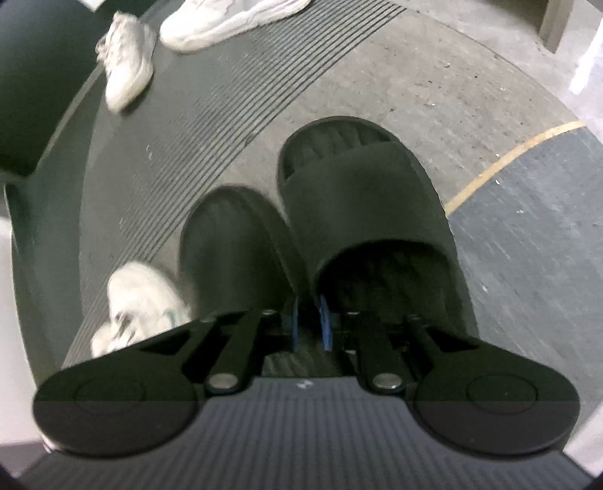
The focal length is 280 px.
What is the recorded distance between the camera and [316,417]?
47 millimetres

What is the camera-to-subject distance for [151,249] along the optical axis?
300 millimetres

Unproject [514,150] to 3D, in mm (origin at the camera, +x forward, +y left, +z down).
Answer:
(187, -182, -75)

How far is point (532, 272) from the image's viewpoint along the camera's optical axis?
16.8cm

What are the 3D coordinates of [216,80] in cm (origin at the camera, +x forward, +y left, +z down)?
(31.9, 12.1, -21.0)

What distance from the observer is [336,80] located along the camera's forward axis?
25.6 centimetres

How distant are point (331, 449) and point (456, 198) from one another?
0.21 m

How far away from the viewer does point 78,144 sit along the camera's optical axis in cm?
45.1

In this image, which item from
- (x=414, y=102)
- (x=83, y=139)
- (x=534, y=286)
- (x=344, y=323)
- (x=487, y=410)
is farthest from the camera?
(x=83, y=139)

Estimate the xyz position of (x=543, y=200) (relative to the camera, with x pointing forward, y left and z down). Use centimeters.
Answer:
(17.1, -19.9, -3.1)

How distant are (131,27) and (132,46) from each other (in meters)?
0.06

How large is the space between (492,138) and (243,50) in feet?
1.07

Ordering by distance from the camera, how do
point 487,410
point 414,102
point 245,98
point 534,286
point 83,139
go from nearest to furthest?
1. point 487,410
2. point 534,286
3. point 414,102
4. point 245,98
5. point 83,139

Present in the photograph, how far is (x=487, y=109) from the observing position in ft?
0.66

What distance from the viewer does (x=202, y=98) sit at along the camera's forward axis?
31.9cm

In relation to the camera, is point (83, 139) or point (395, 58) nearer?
point (395, 58)

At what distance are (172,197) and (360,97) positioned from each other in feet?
0.78

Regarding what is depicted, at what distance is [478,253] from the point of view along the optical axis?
18.7cm

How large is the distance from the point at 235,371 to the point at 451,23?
0.38 meters

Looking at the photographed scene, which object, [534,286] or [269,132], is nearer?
[534,286]

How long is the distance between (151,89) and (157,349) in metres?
0.47

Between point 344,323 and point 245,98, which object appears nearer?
point 344,323

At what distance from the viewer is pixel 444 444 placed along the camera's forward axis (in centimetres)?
3.6
